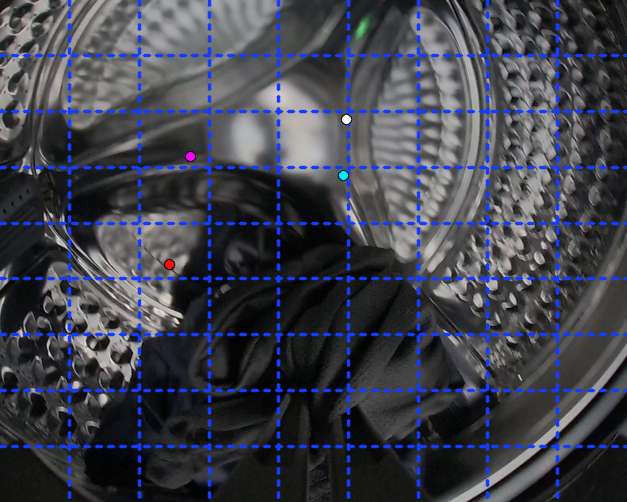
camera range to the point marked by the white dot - 6.1 inches
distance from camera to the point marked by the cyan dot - 7.1 inches
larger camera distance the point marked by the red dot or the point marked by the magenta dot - The point marked by the red dot
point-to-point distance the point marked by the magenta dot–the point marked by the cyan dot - 4.9 inches
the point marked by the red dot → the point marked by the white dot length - 8.7 inches
